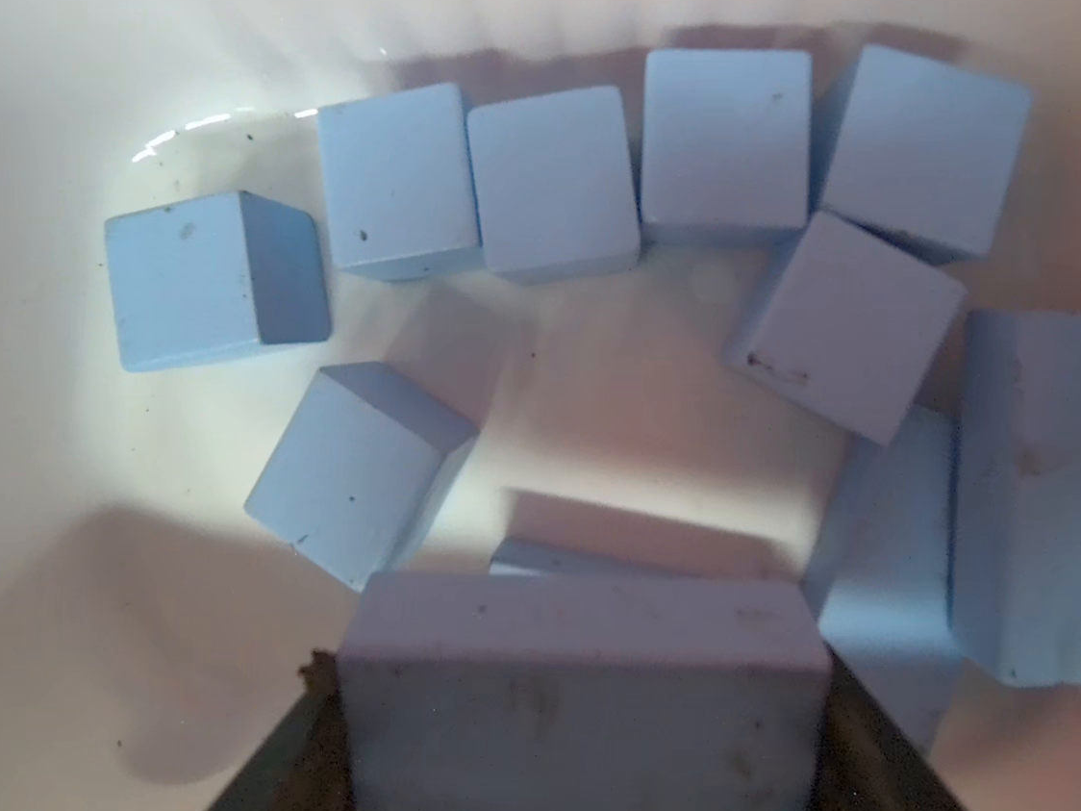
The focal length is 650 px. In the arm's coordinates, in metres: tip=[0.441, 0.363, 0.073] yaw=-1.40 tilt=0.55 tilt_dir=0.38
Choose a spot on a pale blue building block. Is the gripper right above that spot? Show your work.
Pale blue building block: at (582, 754)
Going straight down, the gripper lands at: (572, 690)
Gap right in the image ≈ 0.003 m
Gap up in the image ≈ 0.001 m
Image right, in the arm's axes = (cos(yaw), sin(yaw)) = (cos(-1.40), sin(-1.40)) = (0.170, -0.985)
Image up, in the arm's axes = (-sin(yaw), cos(yaw)) = (0.985, 0.170)
Move = gap right · image right + gap up · image up = 0.003 · (0.170, -0.985) + 0.001 · (0.985, 0.170) = (0.001, -0.003) m
Target = tip + move = (0.441, 0.363) + (0.001, -0.003) = (0.442, 0.360) m
Distance to move = √(0.001² + (-0.003)²) = 0.003 m
Lined up (within 0.02 m)? 0.003 < 0.02, so yes
